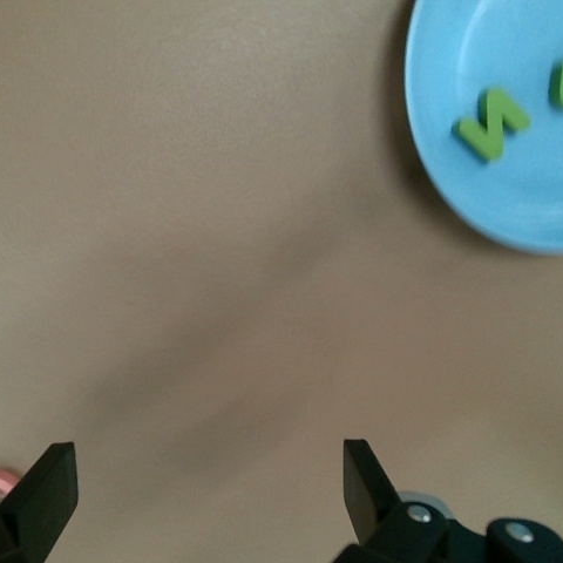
wrist cam: the blue plate at (543,198) above or below the jaws' center line, how far
Answer in mm.
Answer:
97 up
What does the arm have to do, in the gripper's frame, to bring its fingertips to the small green letter at (499,110)? Answer in mm.
Answer:
155 to the right, then 144 up, then 100 forward
Which way to the blue plate at (543,198) from the tool tip, left or right?
Answer:
right
